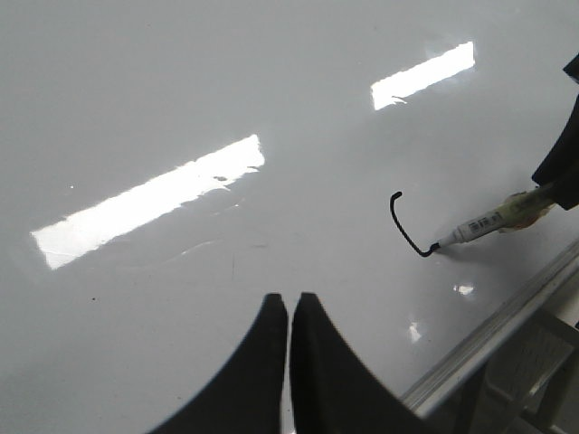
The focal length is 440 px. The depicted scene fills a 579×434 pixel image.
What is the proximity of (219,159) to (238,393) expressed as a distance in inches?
9.86

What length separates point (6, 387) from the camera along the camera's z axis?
0.214 m

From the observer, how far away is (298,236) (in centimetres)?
30.7

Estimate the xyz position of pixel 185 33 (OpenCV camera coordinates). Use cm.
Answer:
(-8.0, -12.8, 34.5)

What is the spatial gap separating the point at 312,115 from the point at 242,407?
31.1 cm

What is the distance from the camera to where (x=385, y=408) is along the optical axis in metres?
0.067

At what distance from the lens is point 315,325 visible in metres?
0.093

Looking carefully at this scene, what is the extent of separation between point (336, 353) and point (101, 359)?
19.1 cm

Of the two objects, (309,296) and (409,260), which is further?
(409,260)

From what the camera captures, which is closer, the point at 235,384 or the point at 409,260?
the point at 235,384

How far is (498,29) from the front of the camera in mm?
512

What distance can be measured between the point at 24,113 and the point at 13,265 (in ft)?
0.312

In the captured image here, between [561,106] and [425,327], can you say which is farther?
[561,106]

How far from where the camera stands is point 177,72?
0.327m

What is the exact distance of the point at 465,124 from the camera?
1.407ft

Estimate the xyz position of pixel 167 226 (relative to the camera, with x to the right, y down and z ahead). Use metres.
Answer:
(-0.075, 0.017, 0.276)

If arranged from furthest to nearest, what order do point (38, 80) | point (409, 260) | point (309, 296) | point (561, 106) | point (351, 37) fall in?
point (561, 106), point (351, 37), point (409, 260), point (38, 80), point (309, 296)

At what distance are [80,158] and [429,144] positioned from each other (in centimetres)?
28.2

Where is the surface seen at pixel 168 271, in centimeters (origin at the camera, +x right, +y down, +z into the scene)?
(-7.2, 4.3, 26.4)

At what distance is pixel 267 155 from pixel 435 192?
150 mm

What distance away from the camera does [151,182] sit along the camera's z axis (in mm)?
284

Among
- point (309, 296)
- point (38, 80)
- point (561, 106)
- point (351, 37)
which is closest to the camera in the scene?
point (309, 296)

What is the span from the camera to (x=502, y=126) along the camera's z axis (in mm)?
447
